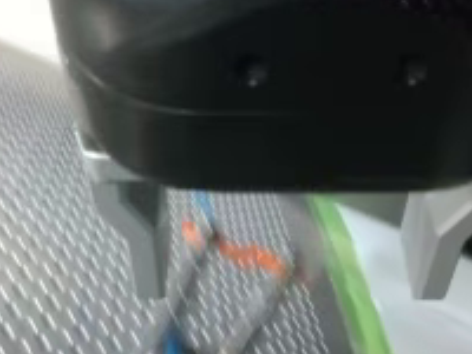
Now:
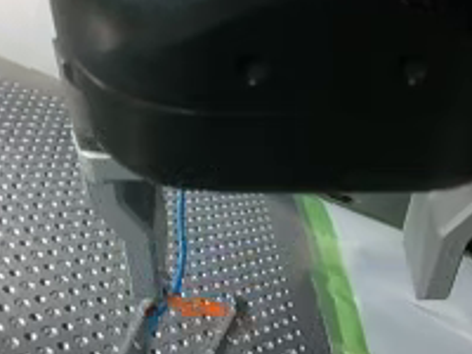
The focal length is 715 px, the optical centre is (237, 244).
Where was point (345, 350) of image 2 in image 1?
[368, 351]
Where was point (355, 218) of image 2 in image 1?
[367, 223]
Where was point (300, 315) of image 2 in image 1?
[321, 315]
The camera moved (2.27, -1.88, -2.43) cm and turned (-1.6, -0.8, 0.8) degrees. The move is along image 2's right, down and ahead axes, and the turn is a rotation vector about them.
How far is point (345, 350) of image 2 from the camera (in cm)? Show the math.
Same point in image 1: (368, 351)
Lens distortion: small
Corrected for the turn = (368, 351) rotated by (1.6, 0.8, -0.8) degrees = (379, 329)
Parallax in x = 379 - 345 = 34 px
Pixels from centre = 379 - 237 = 142 px
Depth = (focal length · move right - pixels from centre · move ahead) / parallax = (715 · 2.27 - 142 · (-2.43)) / 34 = (1623.05 - (-345.06)) / 34 = 1968.11 / 34 = 57.9 cm
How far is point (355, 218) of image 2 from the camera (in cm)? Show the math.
Same point in image 1: (367, 223)
Lens distortion: small
Corrected for the turn = (367, 223) rotated by (1.6, 0.8, -0.8) degrees = (377, 201)
Parallax in x = 377 - 355 = 22 px
Pixels from centre = 377 - 237 = 140 px
Depth = (focal length · move right - pixels from centre · move ahead) / parallax = (715 · 2.27 - 140 · (-2.43)) / 22 = (1623.05 - (-340.2)) / 22 = 1963.25 / 22 = 89.2 cm
